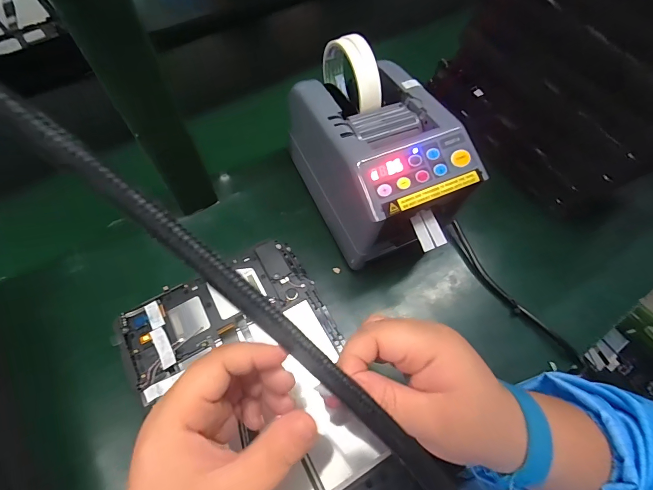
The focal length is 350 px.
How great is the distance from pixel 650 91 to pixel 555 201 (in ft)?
0.432

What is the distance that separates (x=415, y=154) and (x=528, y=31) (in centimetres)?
21.6

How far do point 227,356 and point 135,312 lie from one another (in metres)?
0.156

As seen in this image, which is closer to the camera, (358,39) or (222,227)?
(358,39)

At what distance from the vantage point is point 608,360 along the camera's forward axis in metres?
0.884

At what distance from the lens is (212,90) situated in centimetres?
126.7

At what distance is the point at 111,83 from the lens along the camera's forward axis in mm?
242

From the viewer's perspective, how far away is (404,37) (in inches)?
46.31

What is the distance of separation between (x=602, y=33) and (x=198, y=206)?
1.383 ft

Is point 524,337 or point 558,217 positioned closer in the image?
point 524,337

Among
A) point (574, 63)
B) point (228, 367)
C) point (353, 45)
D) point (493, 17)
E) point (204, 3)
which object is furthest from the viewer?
point (204, 3)

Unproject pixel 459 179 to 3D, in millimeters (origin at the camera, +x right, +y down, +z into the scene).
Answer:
(105, -52, 272)

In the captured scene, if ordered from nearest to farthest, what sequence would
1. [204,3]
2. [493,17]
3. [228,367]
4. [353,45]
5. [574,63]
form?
[228,367]
[353,45]
[574,63]
[493,17]
[204,3]

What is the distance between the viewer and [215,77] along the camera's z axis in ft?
4.105

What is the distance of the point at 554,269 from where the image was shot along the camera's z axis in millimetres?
408

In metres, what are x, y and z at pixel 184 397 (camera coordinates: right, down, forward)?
(-0.067, 0.072, 0.165)

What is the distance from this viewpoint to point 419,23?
1125mm

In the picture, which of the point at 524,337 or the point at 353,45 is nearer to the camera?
the point at 353,45

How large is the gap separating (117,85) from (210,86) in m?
1.148

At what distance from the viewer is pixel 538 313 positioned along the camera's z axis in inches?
16.23

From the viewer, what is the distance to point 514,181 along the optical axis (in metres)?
0.420

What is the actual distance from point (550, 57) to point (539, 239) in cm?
19.8

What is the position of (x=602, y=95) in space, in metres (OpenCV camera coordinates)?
(0.254, -0.138, 0.315)
